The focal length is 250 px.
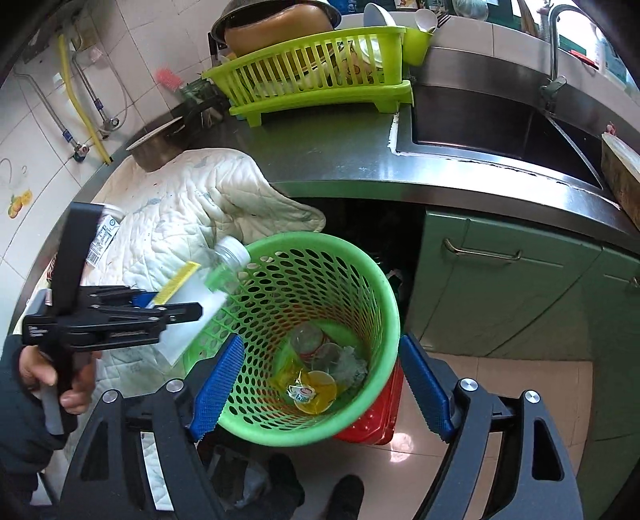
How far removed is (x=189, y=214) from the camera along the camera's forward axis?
32.7 centimetres

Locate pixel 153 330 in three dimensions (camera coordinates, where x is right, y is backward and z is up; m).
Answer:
(-0.125, -0.151, -0.043)

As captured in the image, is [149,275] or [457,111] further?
[457,111]

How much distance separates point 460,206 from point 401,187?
0.080 meters

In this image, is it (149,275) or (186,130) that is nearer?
(149,275)

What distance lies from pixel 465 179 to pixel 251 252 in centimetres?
30.5

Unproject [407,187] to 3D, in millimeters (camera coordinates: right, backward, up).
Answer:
(106, -271, 102)

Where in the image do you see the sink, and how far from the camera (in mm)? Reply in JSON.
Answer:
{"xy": [492, 124], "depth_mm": 315}

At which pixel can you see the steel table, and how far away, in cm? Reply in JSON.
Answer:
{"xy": [332, 160], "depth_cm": 32.2}

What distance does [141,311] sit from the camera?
155 millimetres

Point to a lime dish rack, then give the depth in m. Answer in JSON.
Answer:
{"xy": [316, 76], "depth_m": 0.354}

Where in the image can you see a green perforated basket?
(312, 340)

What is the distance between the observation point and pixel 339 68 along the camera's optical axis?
0.325 m

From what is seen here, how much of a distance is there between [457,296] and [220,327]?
0.431 meters

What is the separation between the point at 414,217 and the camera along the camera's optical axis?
350mm

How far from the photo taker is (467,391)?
68mm

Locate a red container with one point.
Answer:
[376,416]

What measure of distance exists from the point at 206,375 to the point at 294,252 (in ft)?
0.932

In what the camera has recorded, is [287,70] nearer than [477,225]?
No

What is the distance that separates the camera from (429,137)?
12.26 inches

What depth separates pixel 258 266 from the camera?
0.363 metres

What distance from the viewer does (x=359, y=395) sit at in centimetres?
21.2
